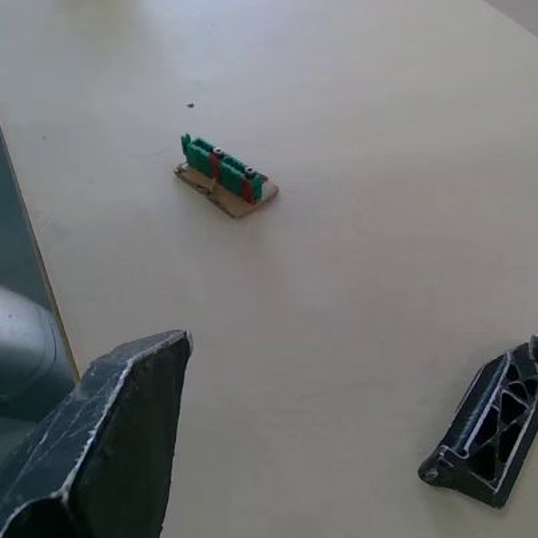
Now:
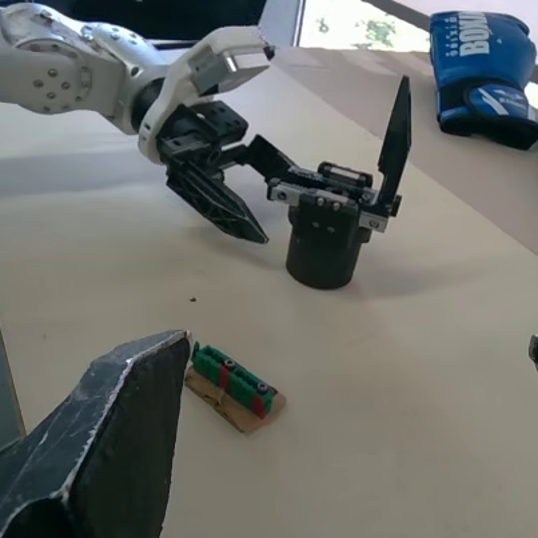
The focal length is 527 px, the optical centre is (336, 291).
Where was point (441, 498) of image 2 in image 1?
[430, 275]
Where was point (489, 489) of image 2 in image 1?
[482, 268]
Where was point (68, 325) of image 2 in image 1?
[65, 127]
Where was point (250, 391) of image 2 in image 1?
[239, 177]
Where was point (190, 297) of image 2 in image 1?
[188, 102]
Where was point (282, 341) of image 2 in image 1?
[279, 139]
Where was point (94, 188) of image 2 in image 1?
[90, 4]
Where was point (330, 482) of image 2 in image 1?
[317, 259]
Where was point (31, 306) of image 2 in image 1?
[29, 112]
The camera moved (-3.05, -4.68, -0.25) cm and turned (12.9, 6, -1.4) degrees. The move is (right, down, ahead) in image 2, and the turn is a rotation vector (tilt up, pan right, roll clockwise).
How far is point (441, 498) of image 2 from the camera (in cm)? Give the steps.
In image 1: (430, 275)
Lens distortion: small
With the camera's turn undone = (430, 275) rotated by (-12.9, -6, 1.4) degrees = (374, 396)
Shift in y = 396 − 498 = -102 px
Pixels from centre = 396 − 291 = 105 px
Depth = (focal length × move down − pixels from centre × move ahead) ÷ shift = (527 × (-4.68) − 105 × (-0.25)) ÷ (-102) = (-2466.36 − (-26.25)) ÷ (-102) = -2440.11 ÷ (-102) = 23.9 cm
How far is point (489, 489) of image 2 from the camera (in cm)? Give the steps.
In image 1: (482, 268)
Lens distortion: small
With the camera's turn undone = (482, 268) rotated by (-12.9, -6, 1.4) degrees = (425, 390)
Shift in y = 390 − 489 = -99 px
Pixels from centre = 390 − 291 = 99 px
Depth = (focal length × move down − pixels from centre × move ahead) ÷ shift = (527 × (-4.68) − 99 × (-0.25)) ÷ (-99) = (-2466.36 − (-24.75)) ÷ (-99) = -2441.61 ÷ (-99) = 24.7 cm
